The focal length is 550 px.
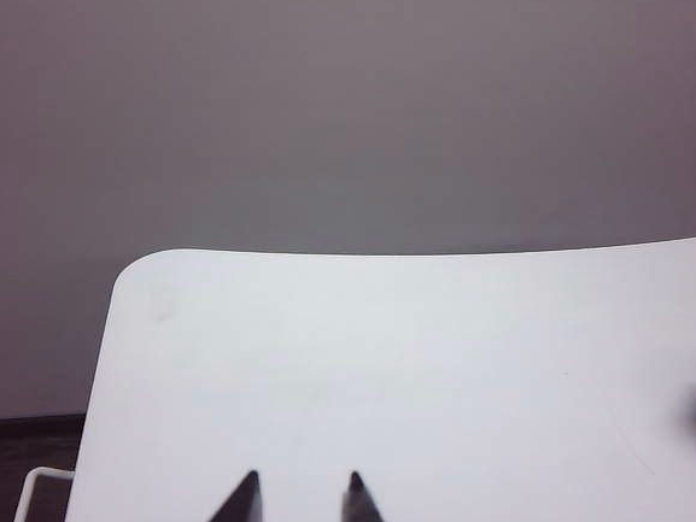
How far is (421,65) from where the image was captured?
0.752 metres

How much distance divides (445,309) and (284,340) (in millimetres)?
129

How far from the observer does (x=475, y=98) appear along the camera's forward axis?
0.792 meters

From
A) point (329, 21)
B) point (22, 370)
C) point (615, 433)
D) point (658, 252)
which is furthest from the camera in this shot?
point (22, 370)

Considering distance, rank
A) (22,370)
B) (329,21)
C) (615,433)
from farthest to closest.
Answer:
(22,370)
(329,21)
(615,433)

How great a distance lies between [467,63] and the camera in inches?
29.89

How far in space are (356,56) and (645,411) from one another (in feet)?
1.825

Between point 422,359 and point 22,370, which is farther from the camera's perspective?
point 22,370

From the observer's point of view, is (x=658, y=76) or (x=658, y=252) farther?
(x=658, y=76)

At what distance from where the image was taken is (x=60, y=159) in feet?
2.493

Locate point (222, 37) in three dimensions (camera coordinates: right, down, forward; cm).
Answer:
(-15.7, -28.0, 69.5)

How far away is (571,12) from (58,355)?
3.198 feet

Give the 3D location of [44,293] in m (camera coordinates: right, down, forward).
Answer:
(-0.485, 0.052, 0.886)

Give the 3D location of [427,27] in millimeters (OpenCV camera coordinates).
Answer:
(105, -307, 722)

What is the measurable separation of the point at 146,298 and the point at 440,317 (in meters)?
0.222

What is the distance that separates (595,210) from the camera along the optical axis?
0.943m

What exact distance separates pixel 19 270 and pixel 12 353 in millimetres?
189

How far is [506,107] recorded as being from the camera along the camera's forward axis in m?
0.808

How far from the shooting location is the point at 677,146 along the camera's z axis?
0.883m

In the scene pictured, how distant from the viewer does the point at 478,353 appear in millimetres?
393

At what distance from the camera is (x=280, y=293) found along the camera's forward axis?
16.85 inches

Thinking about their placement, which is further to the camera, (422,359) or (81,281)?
(81,281)

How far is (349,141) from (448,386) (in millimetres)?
513
